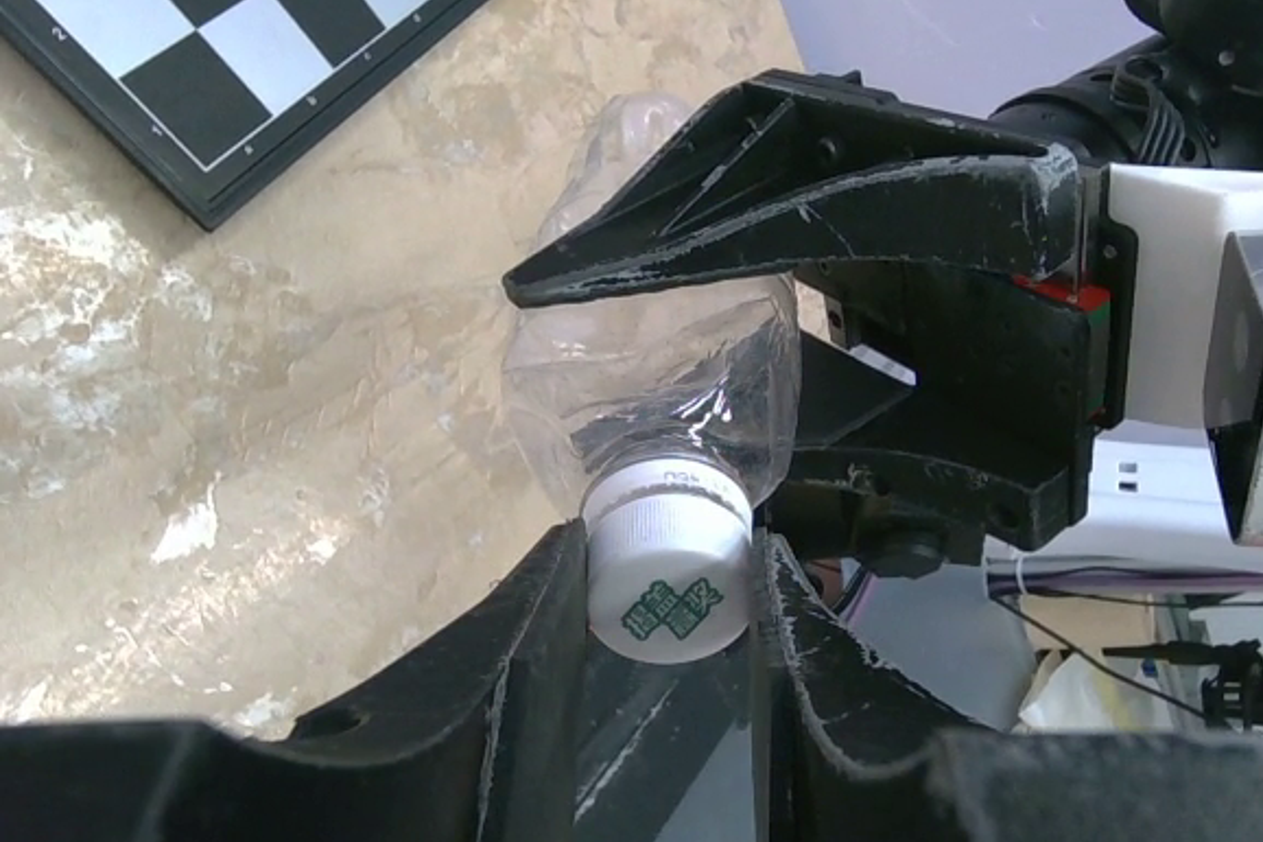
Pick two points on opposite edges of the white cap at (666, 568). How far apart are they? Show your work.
Real size ~ 3.5 cm
Edge pixels: (666, 460), (666, 663)
Size in the image = 663 - 460 = 203 px
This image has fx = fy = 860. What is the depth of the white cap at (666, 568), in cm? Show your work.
Distance from the camera = focal length * real size / size in the image = 860 * 3.5 / 203 = 14.8 cm
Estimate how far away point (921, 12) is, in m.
0.639
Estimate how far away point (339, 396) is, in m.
0.337
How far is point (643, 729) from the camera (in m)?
0.432
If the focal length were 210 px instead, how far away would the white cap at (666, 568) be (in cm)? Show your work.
Distance from the camera = focal length * real size / size in the image = 210 * 3.5 / 203 = 3.6 cm
